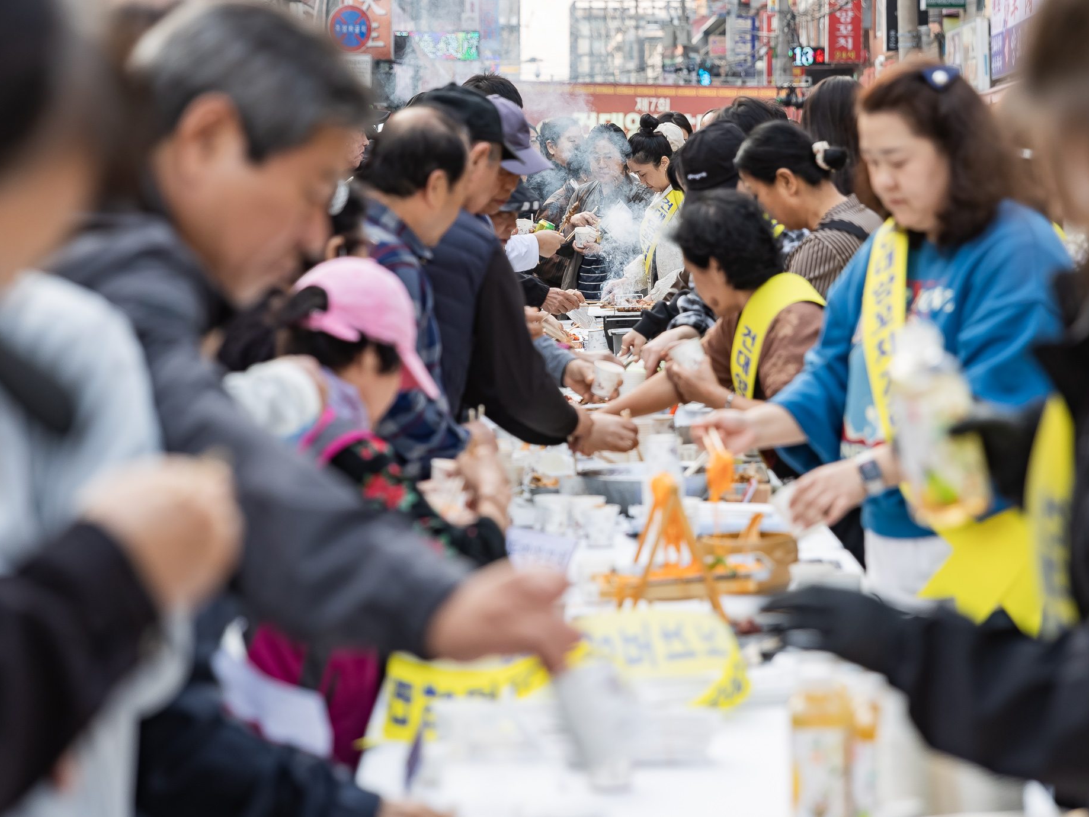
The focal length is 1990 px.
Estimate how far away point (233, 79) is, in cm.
231.5
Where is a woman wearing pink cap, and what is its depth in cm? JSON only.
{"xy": [346, 439], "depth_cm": 300.2}
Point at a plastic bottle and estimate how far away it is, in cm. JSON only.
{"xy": [926, 429], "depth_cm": 267.8}
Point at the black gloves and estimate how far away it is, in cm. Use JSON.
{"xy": [842, 626], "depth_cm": 233.6}
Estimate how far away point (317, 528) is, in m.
2.148
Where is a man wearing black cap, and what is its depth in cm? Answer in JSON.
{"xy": [497, 295], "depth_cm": 435.8}
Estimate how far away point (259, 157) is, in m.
2.319
